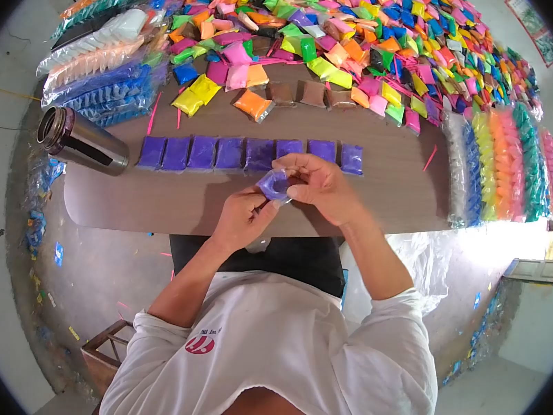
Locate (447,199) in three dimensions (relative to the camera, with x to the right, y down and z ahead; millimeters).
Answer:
(459, -19, 434)

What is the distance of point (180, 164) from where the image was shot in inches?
14.63

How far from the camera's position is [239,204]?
31.6 cm

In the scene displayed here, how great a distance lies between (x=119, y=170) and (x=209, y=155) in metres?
0.21

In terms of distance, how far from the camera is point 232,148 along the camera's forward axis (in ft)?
1.24

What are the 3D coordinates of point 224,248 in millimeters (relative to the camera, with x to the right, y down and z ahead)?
(-81, 65, 325)

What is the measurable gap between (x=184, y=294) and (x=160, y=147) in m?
0.28

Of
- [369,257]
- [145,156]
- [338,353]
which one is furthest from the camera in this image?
[145,156]

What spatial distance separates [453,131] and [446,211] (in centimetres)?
21.2

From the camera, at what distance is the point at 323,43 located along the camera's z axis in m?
0.39

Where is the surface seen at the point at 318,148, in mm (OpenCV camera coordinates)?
(80, -113, 390)

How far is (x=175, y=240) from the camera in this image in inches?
18.78

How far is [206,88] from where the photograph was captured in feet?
1.23

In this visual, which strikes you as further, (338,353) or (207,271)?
(207,271)

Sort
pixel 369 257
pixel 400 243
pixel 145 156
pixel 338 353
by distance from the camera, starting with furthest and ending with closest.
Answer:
1. pixel 400 243
2. pixel 145 156
3. pixel 369 257
4. pixel 338 353

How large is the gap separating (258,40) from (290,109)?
0.22 m

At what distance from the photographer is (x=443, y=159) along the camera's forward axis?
1.469 ft

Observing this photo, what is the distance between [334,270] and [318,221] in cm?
14.5

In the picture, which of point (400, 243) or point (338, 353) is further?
point (400, 243)

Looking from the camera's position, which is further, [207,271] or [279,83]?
[279,83]

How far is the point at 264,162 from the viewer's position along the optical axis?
385 millimetres

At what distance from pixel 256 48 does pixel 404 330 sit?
627 mm

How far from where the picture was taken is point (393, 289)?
315 millimetres
